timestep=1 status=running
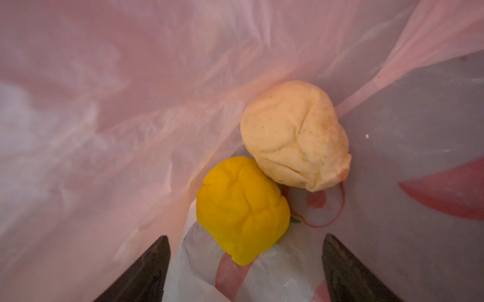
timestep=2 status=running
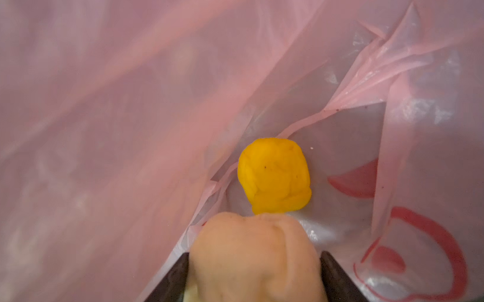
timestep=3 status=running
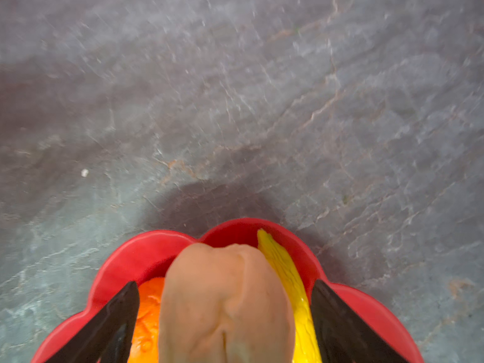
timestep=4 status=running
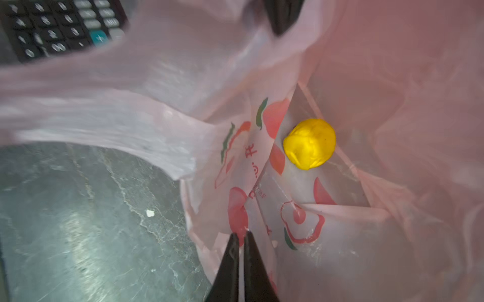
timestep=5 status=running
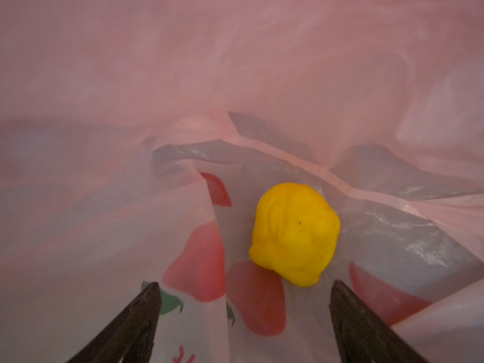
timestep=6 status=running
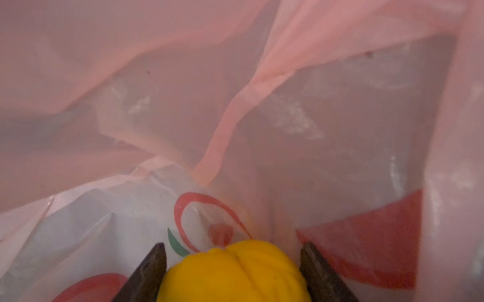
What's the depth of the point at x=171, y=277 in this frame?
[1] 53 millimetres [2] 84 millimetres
2
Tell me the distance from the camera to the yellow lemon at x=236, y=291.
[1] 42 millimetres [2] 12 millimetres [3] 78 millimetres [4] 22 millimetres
3
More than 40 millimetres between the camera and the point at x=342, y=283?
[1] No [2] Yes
2
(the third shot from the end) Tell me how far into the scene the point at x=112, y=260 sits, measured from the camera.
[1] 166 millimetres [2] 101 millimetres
1
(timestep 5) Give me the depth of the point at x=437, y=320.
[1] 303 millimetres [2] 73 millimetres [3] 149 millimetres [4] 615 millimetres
3
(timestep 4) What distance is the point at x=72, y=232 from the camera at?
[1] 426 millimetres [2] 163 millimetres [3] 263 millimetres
2
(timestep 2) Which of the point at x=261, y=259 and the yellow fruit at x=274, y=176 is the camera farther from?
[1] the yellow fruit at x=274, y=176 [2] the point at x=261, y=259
1
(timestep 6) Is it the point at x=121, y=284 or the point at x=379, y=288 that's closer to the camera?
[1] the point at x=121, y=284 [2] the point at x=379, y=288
2
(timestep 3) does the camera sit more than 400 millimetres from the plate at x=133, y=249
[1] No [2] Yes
1
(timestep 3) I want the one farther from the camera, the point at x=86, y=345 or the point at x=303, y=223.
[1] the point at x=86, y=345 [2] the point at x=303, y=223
2
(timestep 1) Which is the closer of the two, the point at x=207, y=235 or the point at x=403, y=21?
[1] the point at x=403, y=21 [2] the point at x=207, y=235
1
